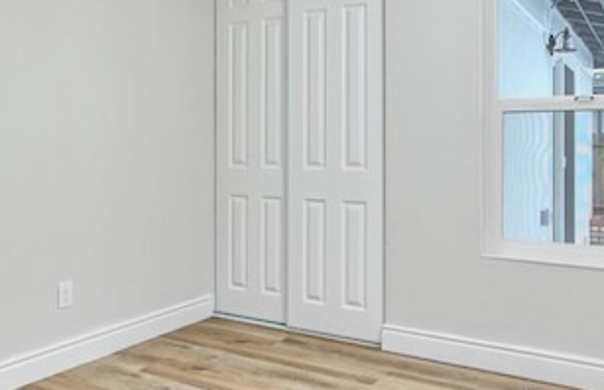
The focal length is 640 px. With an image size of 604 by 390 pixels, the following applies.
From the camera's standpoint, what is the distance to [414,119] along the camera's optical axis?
11.2 feet

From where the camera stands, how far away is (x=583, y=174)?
313 centimetres

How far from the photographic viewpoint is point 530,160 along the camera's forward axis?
3.27 m

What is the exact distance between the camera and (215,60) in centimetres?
410

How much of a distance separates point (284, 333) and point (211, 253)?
2.39ft

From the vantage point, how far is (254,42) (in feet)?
12.9

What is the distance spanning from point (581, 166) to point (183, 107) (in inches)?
87.2

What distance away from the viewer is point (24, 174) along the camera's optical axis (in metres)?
2.88

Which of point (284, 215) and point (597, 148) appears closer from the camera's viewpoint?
point (597, 148)

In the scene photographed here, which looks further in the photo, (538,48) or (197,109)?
(197,109)

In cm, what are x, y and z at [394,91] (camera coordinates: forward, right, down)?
(344, 49, -56)

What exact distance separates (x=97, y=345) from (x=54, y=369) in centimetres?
28

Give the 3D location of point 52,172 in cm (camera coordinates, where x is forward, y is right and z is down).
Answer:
(302, -122, -11)

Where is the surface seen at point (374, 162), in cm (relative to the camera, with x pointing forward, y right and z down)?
(354, 39, -19)

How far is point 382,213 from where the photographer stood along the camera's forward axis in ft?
11.6

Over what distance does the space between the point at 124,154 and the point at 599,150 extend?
7.81 feet

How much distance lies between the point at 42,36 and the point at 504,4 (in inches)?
90.5

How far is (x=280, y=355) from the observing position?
3483 millimetres

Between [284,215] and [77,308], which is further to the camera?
[284,215]

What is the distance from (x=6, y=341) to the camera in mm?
2856

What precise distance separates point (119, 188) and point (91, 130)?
1.20 feet
